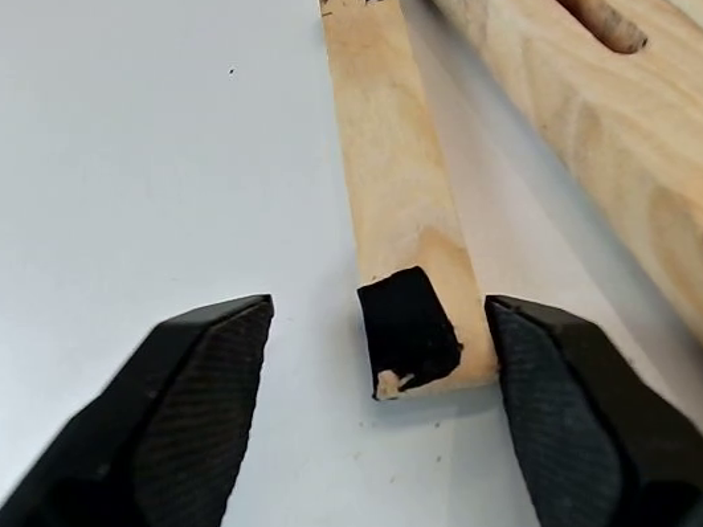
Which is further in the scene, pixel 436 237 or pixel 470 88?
pixel 470 88

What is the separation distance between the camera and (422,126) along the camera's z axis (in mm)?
101

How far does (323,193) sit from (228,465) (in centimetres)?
7.2

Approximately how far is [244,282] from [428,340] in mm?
52

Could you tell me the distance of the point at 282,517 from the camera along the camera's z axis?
3.08 inches

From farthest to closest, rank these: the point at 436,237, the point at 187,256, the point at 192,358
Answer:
the point at 187,256 → the point at 436,237 → the point at 192,358

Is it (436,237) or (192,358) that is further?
(436,237)

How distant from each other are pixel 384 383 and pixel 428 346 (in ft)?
0.039

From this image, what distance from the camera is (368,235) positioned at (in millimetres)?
92

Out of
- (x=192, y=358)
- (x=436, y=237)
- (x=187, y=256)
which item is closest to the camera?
(x=192, y=358)

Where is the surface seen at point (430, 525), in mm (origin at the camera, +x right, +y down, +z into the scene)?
(15, 50, 73)

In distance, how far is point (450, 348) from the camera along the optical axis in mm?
82

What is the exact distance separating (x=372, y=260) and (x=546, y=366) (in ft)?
0.135

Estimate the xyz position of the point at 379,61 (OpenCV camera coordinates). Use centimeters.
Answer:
(0.8, -5.6, 11.4)

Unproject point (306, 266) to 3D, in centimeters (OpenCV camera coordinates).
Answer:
(-1.2, 0.1, 10.7)

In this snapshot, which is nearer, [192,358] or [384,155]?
[192,358]

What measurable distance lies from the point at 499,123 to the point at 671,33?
0.041 m

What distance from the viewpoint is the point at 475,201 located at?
10.7 cm

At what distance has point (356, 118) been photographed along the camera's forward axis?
0.364ft

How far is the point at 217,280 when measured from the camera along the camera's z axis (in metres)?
0.109

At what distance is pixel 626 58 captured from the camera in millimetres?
85

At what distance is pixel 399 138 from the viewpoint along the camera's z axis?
0.333 ft
